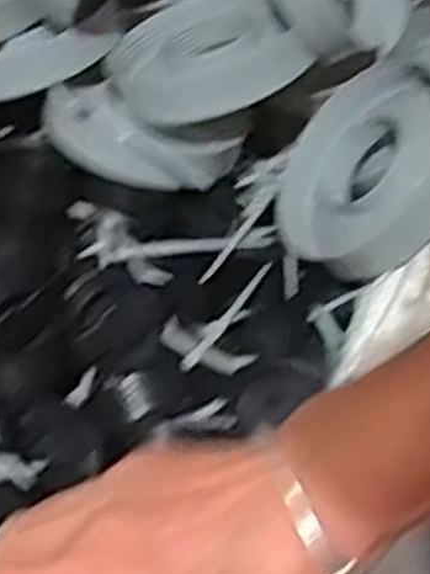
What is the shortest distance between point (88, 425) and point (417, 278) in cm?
23.6

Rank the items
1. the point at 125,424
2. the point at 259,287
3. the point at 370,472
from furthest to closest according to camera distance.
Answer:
the point at 259,287, the point at 125,424, the point at 370,472

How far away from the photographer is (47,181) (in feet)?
2.278

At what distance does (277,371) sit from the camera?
662 mm

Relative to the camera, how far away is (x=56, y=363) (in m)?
0.658

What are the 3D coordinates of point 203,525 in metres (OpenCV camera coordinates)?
(-0.003, 0.069, 0.296)

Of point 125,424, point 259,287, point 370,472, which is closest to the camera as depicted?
point 370,472

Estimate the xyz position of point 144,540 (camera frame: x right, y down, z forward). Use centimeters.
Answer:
(-2.1, 7.3, 29.6)

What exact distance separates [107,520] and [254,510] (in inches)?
1.74

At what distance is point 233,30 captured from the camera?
0.702 meters

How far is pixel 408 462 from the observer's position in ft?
0.963

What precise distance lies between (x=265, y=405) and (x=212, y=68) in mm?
240

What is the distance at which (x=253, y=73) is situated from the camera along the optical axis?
0.676 metres

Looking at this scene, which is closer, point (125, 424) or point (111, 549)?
point (111, 549)

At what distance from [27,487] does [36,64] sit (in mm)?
303

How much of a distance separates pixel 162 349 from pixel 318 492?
1.305 feet

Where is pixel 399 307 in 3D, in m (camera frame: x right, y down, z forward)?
(0.116, 0.012, 0.620)

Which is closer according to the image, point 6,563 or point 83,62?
point 6,563

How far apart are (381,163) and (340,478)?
0.431m

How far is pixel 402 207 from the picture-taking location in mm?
661

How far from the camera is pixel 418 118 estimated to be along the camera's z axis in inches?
26.56

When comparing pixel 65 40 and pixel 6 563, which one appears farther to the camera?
pixel 65 40

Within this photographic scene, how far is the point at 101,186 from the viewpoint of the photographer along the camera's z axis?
0.696 meters
